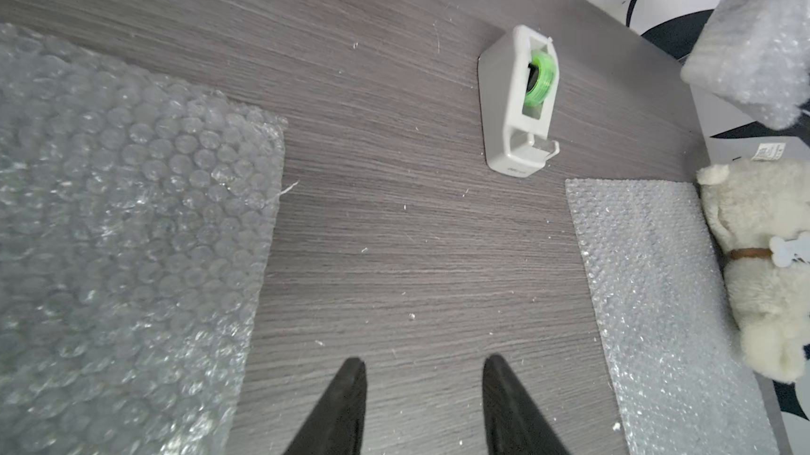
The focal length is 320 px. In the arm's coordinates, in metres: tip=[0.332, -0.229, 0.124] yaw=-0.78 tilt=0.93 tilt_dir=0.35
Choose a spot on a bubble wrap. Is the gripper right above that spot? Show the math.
Bubble wrap: pixel (120, 174)
Where the gripper would land: (325, 349)
Offset right in the picture ≈ -0.107 m
Offset up in the picture ≈ 0.076 m
Picture right, in the arm's axes = (cos(yaw), sin(yaw)) = (cos(-0.78), sin(-0.78)) = (0.711, -0.703)
Picture up, in the arm's axes = (-sin(yaw), cos(yaw)) = (0.703, 0.711)
Move = offset right · picture right + offset up · picture up = -0.107 · (0.711, -0.703) + 0.076 · (0.703, 0.711) = (-0.023, 0.129) m
Target = tip + move = (0.332, -0.229) + (-0.023, 0.129) = (0.309, -0.100) m
Distance to move = √((-0.023)² + 0.129²) = 0.131 m
Lined up (within 0.02 m)? 0.131 ≥ 0.02, so no
